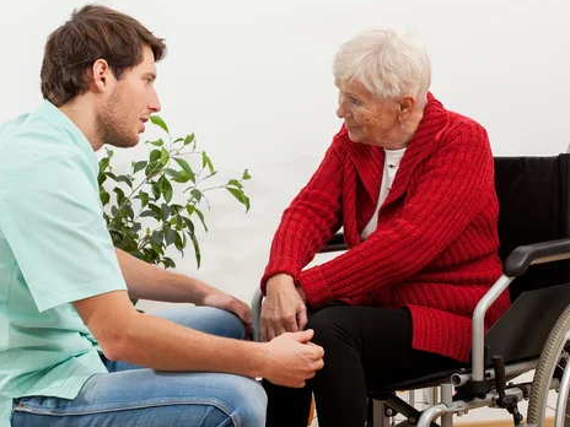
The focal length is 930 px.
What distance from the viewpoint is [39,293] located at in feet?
4.83

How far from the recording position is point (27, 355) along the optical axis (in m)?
1.58

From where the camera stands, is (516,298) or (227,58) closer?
(516,298)

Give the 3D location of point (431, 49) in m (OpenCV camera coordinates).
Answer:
(0.46, -0.51, 2.90)

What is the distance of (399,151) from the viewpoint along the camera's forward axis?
2.11m

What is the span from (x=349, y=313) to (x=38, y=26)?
139 centimetres

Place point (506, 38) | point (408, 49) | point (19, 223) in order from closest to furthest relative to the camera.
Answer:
point (19, 223) → point (408, 49) → point (506, 38)

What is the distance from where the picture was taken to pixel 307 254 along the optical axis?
2.15 m

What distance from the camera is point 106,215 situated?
2.49 m

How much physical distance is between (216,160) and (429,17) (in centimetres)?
79

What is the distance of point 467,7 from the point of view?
2.90 metres

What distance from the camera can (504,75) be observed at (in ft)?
9.66

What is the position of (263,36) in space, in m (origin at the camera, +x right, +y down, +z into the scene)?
(-0.06, -0.53, 2.80)

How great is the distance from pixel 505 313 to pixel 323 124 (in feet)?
3.69

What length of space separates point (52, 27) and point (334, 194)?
3.51ft

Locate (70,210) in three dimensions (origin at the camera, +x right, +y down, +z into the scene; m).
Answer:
(-0.34, 0.00, 1.49)

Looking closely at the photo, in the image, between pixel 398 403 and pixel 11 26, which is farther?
pixel 11 26

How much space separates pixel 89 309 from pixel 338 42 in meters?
1.58

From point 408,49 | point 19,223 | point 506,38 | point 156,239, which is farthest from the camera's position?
point 506,38

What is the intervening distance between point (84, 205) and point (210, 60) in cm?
137

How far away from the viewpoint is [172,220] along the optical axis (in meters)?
2.54

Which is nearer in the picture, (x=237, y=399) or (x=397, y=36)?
(x=237, y=399)

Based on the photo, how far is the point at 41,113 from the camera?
1627 mm
